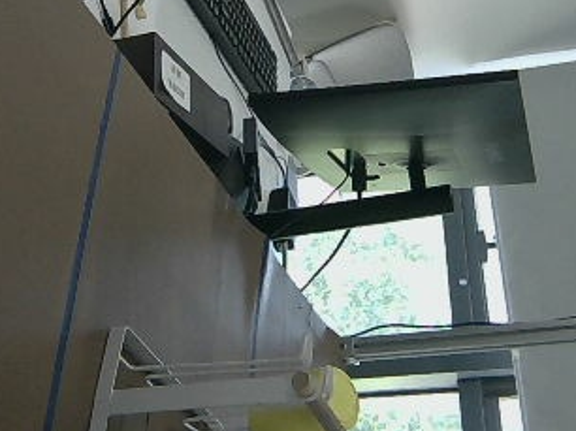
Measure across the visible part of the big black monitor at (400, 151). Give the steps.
Physical size ~ 31.2 cm
Endpoints: (301, 162), (527, 137)
Apparent size = sqrt((527 - 301)**2 + (162 - 137)**2) = 227 px
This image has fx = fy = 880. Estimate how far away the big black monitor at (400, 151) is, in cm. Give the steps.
Depth = focal length * physical size / apparent size = 880 * 31.2 / 227 = 121.0 cm
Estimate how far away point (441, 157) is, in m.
1.22
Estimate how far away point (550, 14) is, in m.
2.62
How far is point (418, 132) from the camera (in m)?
1.13
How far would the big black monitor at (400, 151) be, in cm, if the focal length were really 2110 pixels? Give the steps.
Depth = focal length * physical size / apparent size = 2110 * 31.2 / 227 = 290.0 cm
